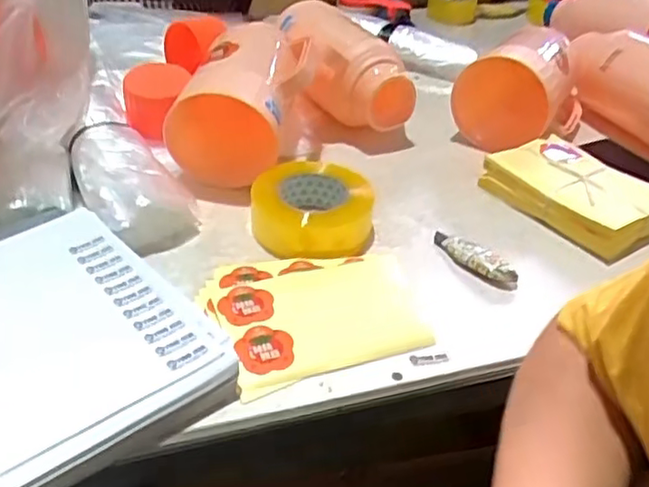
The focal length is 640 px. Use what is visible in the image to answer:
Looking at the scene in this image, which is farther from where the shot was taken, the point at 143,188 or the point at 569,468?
the point at 143,188

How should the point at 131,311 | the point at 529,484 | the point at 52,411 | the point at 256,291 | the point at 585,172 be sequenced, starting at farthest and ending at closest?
the point at 585,172 → the point at 256,291 → the point at 131,311 → the point at 52,411 → the point at 529,484

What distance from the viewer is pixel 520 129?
1.00 meters

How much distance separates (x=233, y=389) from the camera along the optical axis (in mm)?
537

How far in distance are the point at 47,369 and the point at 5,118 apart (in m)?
0.29

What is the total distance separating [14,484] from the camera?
435 millimetres

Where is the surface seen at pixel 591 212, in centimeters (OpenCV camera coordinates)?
(30.4, -3.6, 74.3)

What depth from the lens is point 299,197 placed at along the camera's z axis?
30.63 inches

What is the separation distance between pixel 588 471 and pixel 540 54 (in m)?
0.73

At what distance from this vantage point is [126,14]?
1178 mm

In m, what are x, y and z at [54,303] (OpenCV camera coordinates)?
(-0.246, 0.055, 0.579)

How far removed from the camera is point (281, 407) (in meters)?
0.54

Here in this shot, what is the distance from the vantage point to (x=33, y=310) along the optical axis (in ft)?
1.87

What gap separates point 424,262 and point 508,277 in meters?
0.09

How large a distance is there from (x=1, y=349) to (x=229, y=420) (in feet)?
0.67

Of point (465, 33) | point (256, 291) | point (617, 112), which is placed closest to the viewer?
point (256, 291)

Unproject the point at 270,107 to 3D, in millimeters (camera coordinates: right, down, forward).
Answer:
(-66, -165, 778)

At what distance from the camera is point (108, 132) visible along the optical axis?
0.80 m

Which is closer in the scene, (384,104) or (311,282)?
(311,282)

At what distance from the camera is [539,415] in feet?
1.28

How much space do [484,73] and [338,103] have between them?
210 millimetres

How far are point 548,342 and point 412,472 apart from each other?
459 millimetres

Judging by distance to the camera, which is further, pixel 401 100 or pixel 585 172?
pixel 401 100
